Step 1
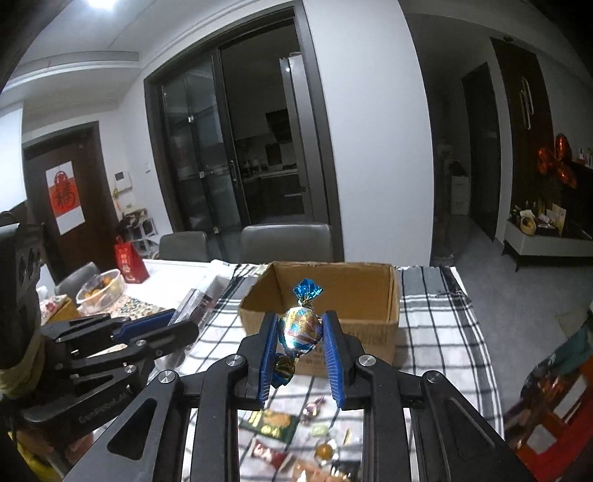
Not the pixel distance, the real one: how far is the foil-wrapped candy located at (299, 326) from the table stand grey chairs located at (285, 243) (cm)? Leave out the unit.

68.7

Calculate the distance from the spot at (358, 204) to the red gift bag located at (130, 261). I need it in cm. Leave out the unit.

126.4

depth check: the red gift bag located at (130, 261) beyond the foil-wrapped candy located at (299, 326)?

Yes.

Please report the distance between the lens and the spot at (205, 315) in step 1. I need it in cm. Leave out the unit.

16.1

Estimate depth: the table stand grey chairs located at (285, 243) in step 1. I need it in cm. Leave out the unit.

79.4

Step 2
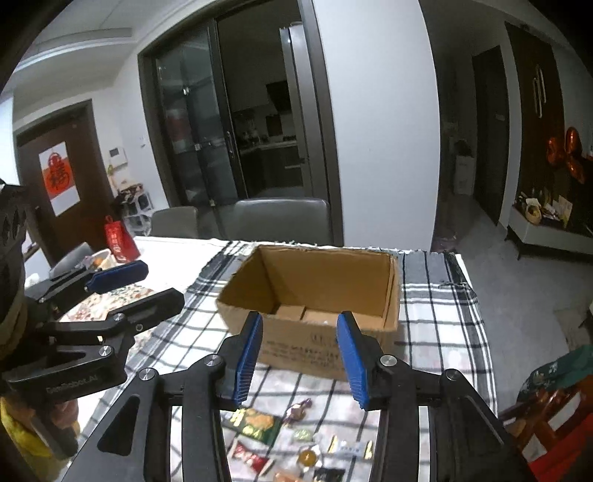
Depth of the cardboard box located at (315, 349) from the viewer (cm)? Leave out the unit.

26.9

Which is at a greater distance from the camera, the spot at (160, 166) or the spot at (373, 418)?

spot at (160, 166)

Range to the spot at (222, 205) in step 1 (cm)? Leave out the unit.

178.8

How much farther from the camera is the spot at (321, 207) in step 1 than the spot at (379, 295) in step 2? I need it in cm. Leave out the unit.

119.0

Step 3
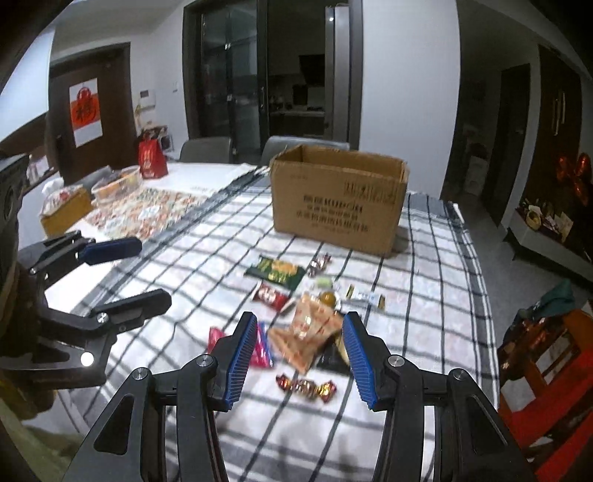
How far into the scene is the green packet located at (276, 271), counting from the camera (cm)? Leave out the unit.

35.9

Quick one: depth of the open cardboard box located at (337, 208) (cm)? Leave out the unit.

37.3

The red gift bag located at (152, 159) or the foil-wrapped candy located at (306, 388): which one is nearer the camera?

foil-wrapped candy

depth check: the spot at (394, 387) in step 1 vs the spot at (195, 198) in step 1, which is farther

spot at (195, 198) in step 1

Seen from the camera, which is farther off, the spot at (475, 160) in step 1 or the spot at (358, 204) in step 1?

spot at (475, 160) in step 1

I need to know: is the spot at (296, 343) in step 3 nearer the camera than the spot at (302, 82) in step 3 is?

Yes.

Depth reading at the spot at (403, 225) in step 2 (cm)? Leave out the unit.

131.3

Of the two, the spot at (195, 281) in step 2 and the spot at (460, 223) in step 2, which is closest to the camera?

spot at (195, 281) in step 2

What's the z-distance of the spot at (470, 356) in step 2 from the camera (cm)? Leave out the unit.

28.6

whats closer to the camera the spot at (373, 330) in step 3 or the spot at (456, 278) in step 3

spot at (373, 330) in step 3

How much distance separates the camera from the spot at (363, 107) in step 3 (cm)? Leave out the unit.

115.6

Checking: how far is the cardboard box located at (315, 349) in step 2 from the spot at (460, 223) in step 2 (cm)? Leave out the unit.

250.4

